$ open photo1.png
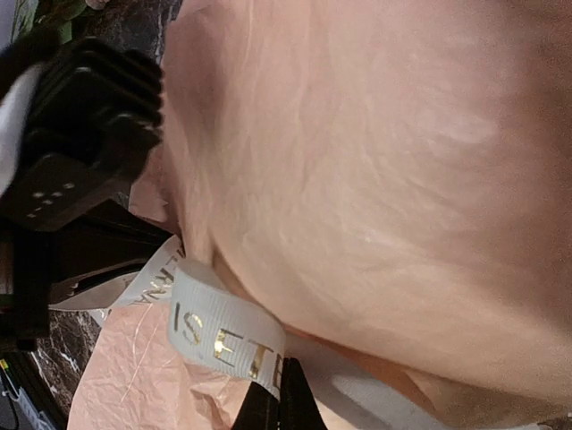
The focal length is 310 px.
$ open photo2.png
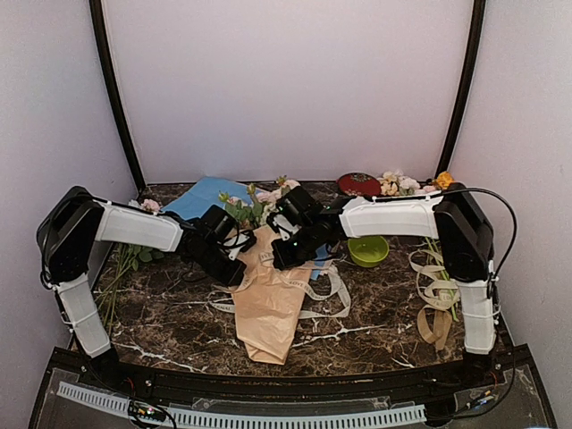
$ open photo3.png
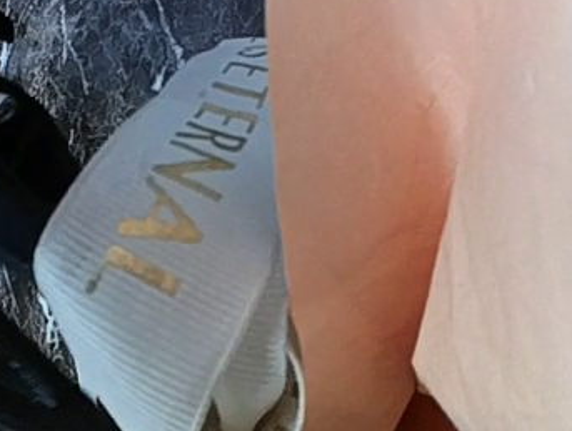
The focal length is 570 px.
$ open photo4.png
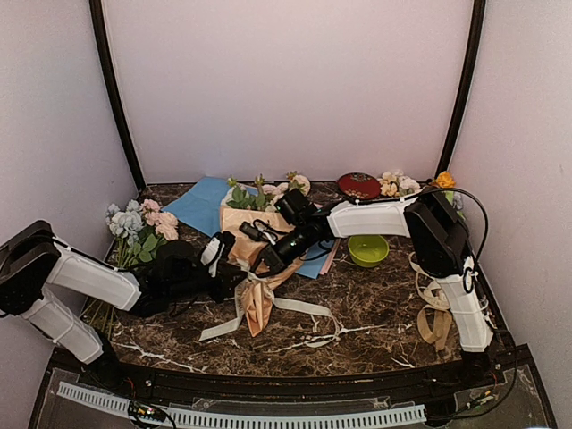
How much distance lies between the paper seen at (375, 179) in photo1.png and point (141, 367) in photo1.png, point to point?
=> The distance is about 0.160 m.
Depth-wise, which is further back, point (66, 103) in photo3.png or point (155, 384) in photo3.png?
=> Point (66, 103) in photo3.png is farther.
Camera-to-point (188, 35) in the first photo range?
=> That's 0.163 m.
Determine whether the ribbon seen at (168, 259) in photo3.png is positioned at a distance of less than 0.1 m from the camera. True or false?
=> True.
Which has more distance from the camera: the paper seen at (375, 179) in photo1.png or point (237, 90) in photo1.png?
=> Point (237, 90) in photo1.png is the more distant one.
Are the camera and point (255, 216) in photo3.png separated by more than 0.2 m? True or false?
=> False.
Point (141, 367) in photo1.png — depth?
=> Roughly 0.152 m.
